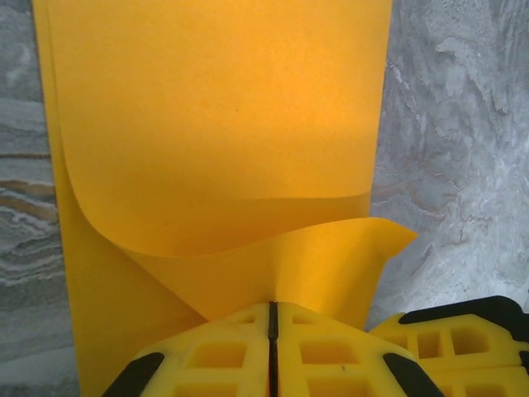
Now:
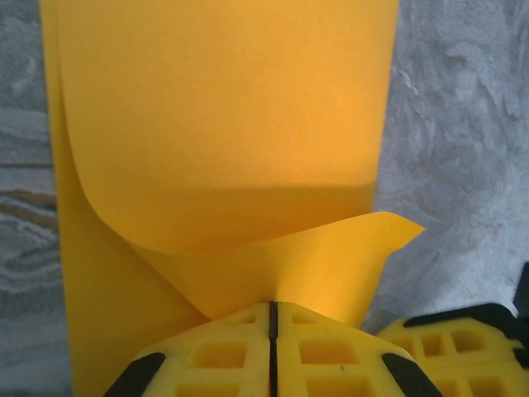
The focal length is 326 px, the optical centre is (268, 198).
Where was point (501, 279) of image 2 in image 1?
[493, 273]
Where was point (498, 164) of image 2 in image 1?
[488, 158]
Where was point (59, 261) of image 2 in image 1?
[56, 255]
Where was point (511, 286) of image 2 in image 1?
[503, 280]
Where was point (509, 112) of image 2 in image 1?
[497, 107]
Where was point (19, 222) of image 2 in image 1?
[15, 214]
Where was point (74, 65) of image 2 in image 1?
[69, 56]
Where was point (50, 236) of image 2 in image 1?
[46, 228]
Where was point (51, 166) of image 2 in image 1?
[48, 158]
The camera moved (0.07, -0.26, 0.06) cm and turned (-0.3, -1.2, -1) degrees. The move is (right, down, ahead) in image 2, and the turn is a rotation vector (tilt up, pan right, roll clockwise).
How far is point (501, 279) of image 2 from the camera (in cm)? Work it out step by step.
Match in image 1: (493, 273)
Lens distortion: small
With the camera's turn undone = (493, 273) rotated by (0.3, 1.2, 1) degrees = (502, 276)
Parallax in y = 276 - 279 = -3 px, too small to triangulate
Depth ~ 26.8 cm
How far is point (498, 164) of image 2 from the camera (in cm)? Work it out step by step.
Match in image 1: (488, 158)
Lens distortion: small
With the camera's turn undone = (488, 158) rotated by (0.3, 1.2, 1) degrees = (499, 160)
Parallax in y = 160 - 164 = -4 px, too small to triangulate
Depth ~ 21.0 cm
